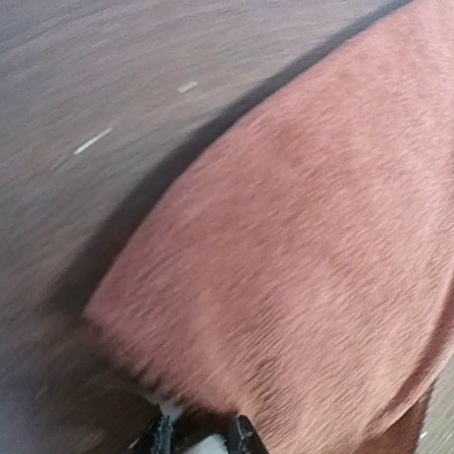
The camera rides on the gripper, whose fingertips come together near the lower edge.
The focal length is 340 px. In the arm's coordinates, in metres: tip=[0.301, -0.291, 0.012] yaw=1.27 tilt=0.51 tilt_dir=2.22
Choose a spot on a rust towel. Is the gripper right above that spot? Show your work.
Rust towel: pixel (296, 289)
Going straight down, the gripper lands at: (195, 425)
Offset right in the picture ~ 0.031 m
Offset up in the picture ~ 0.042 m
Picture right, in the arm's axes = (cos(yaw), sin(yaw)) = (cos(1.27), sin(1.27)) = (0.296, 0.955)
Picture up, in the arm's axes = (-sin(yaw), cos(yaw)) = (-0.955, 0.296)
Move = offset right * picture right + offset up * picture up = 0.031 * (0.296, 0.955) + 0.042 * (-0.955, 0.296) = (-0.031, 0.042) m
Target = tip + move = (0.301, -0.291) + (-0.031, 0.042) = (0.270, -0.249) m
Distance to move = sqrt((-0.031)**2 + 0.042**2) = 0.052 m
Lined up (within 0.02 m)? 0.052 >= 0.02, so no
